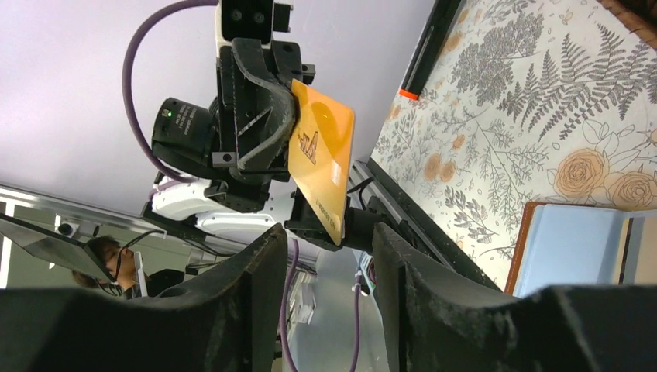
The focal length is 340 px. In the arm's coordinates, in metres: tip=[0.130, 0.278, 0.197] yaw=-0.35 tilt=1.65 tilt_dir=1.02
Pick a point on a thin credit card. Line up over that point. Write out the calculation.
Thin credit card: at (322, 135)
Spot straight below the gripper: (640, 317)
Error right in the picture ≈ 0.032 m, after correcting for the viewing angle (in raw pixels, the point is left of the landing spot)
Error up in the picture ≈ 0.022 m
Picture right, in the arm's axes = (cos(yaw), sin(yaw)) = (cos(-0.35), sin(-0.35)) = (0.939, -0.343)
Picture up, in the arm's axes = (-sin(yaw), cos(yaw)) = (0.343, 0.939)
Move = error right · picture right + error up · picture up = 0.032 · (0.939, -0.343) + 0.022 · (0.343, 0.939) = (0.038, 0.010) m
New position = tip + move = (0.130, 0.278) + (0.038, 0.010) = (0.168, 0.288) m
Distance to move = √(0.038² + 0.010²) = 0.039 m
Already lined up (within 0.02 m)? 0.039 ≥ 0.02, so no
